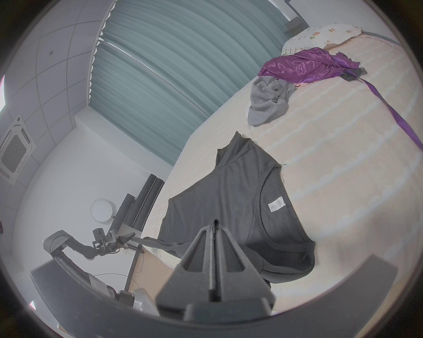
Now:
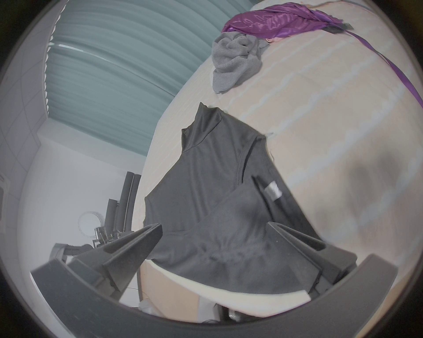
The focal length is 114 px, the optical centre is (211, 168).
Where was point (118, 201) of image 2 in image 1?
[135, 197]
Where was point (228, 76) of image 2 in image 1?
[261, 114]
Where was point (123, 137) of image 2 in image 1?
[154, 142]
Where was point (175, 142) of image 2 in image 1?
[208, 158]
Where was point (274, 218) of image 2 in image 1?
[278, 218]
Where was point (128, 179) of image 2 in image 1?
[149, 181]
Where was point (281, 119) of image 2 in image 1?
[294, 155]
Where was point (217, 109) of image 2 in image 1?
[249, 139]
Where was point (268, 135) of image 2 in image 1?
[283, 165]
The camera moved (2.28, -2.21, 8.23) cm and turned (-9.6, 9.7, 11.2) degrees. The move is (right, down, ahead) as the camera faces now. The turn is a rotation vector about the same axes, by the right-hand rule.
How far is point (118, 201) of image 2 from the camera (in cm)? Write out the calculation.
Match in image 1: (135, 197)
Lens distortion: too large to triangulate
Depth by eye ≈ 176.6 cm
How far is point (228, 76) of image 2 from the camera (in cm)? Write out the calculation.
Match in image 1: (261, 114)
Lens distortion: too large to triangulate
Depth by eye ≈ 25.1 cm
